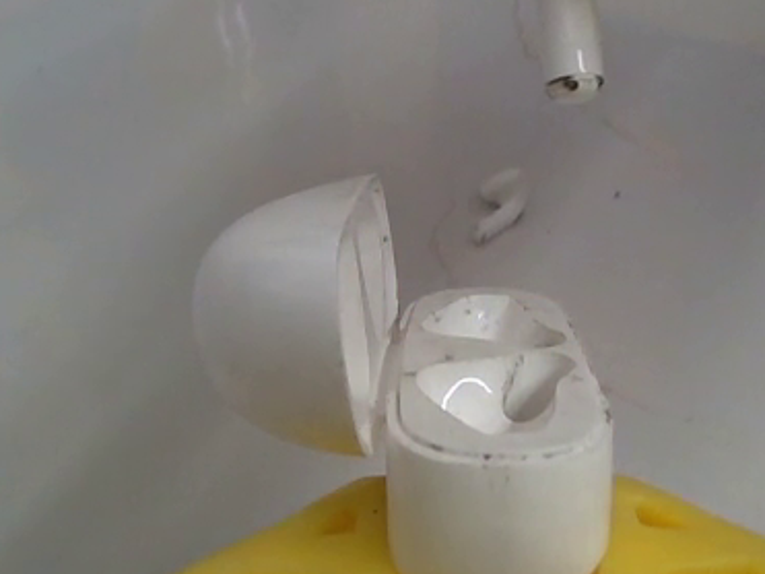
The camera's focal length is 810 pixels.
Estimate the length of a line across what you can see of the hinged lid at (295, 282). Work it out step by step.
Actual size ≈ 2.2 cm
Endpoints: (295, 195), (295, 442)
Size in the image = 442 - 195 = 247 px
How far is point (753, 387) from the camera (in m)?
0.231
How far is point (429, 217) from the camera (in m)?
0.278
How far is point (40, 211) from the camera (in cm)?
26.7
